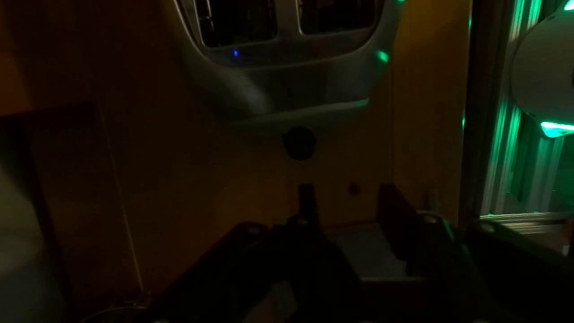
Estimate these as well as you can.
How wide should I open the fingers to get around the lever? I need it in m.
0.021

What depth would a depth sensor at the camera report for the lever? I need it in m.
0.208

